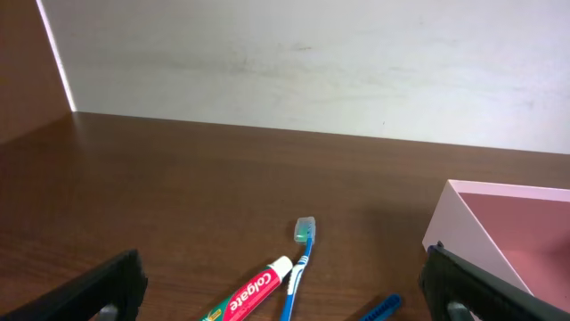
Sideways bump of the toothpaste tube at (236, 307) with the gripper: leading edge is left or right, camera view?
left
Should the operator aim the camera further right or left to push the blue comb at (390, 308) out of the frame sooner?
left
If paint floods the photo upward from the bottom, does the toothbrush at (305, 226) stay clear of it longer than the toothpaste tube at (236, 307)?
yes
